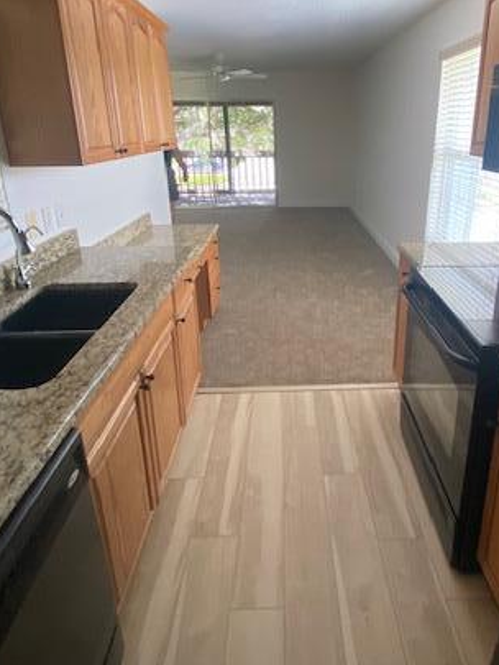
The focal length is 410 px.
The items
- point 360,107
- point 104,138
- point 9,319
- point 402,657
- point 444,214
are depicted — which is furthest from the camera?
point 360,107

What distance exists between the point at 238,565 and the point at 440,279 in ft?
4.46

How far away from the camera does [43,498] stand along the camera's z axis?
99cm

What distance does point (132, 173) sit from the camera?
3.19m

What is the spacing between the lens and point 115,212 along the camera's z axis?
2972mm

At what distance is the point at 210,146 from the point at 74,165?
6.47m

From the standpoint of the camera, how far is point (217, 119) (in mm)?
7357

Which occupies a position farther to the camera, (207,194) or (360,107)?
(207,194)

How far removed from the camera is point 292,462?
2182mm

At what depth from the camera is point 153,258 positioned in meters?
2.20

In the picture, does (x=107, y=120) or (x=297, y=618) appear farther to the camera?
(x=107, y=120)

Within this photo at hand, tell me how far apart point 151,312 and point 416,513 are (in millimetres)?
1390

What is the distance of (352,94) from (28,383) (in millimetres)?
7078

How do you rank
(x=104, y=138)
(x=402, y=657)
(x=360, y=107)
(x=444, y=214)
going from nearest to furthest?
(x=402, y=657) < (x=104, y=138) < (x=444, y=214) < (x=360, y=107)

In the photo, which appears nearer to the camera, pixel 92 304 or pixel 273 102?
pixel 92 304

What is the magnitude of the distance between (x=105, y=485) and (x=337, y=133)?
7150 millimetres

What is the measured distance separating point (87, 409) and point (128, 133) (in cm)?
184

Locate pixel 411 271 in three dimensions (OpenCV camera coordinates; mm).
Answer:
(774, -300, 1875)

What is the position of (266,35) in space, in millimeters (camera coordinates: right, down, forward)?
(171, -3128, 3871)

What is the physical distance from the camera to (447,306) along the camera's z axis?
1412mm

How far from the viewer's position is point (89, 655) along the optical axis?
4.16 ft

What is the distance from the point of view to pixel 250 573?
1743mm

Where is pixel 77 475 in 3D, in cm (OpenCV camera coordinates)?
(-41, 33, 115)
